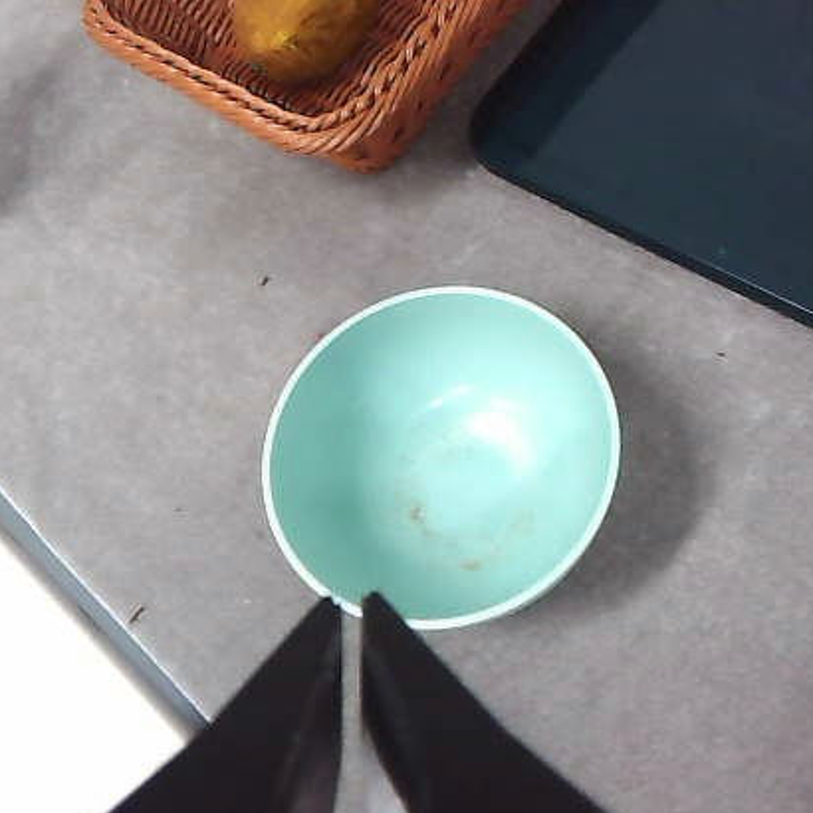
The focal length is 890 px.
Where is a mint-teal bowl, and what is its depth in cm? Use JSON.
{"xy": [439, 463], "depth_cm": 34.9}
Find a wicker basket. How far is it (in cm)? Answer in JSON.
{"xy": [157, 6], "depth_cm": 45.8}
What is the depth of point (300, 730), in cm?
8.5
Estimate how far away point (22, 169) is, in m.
0.499
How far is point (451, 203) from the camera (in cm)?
39.7
